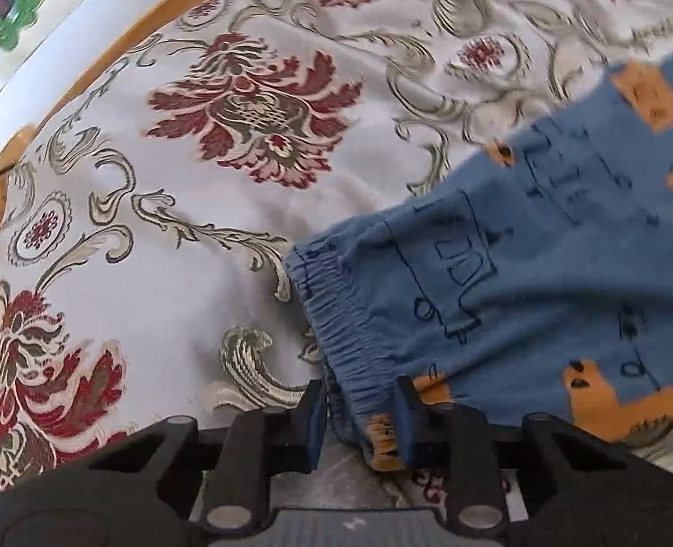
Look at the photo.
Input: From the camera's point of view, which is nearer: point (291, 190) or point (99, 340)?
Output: Point (99, 340)
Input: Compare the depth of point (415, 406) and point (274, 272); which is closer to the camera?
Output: Point (415, 406)
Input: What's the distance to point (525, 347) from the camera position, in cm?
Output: About 15 cm
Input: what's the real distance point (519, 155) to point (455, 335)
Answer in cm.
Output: About 11 cm
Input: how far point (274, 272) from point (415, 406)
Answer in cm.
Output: About 12 cm
